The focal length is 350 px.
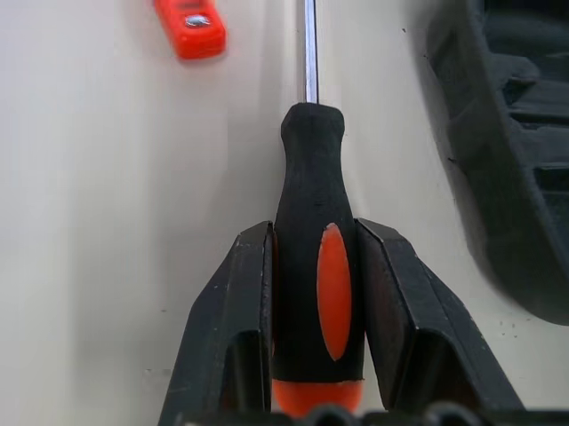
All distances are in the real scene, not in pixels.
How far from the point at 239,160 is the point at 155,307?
0.049 m

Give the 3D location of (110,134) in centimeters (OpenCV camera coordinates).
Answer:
(-5.2, -2.5, 10.5)

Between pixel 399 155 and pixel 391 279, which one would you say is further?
pixel 399 155

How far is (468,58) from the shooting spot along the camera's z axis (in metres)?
0.117

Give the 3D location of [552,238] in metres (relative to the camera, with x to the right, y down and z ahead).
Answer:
(0.073, 0.006, 0.094)

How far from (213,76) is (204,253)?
0.060 m

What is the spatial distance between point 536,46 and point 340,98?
0.265 ft

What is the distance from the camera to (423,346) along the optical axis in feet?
0.197

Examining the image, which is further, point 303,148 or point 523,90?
point 523,90

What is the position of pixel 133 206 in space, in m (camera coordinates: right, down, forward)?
(-0.042, -0.003, 0.099)

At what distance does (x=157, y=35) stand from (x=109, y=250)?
0.244 ft

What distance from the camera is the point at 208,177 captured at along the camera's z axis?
10.5 centimetres

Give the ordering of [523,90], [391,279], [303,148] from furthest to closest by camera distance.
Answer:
[523,90], [303,148], [391,279]

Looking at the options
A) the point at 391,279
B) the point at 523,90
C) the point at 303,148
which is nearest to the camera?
the point at 391,279

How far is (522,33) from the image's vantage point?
0.131 meters

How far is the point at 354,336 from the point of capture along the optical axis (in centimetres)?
7.9

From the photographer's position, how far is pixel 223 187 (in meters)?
0.105

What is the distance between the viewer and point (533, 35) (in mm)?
132

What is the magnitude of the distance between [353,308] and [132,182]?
0.229 feet

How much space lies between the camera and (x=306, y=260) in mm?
82

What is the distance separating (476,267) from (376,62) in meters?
0.082

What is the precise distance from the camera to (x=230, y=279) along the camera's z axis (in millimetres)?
68

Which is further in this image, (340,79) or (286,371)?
(340,79)
